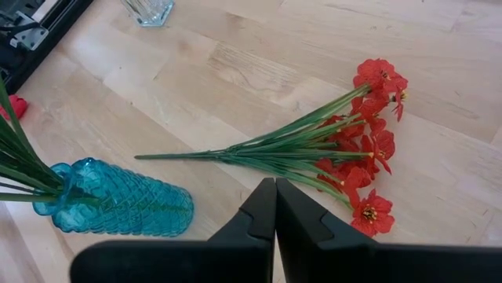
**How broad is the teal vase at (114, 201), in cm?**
5.3 cm

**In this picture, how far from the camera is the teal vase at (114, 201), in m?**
0.183 m

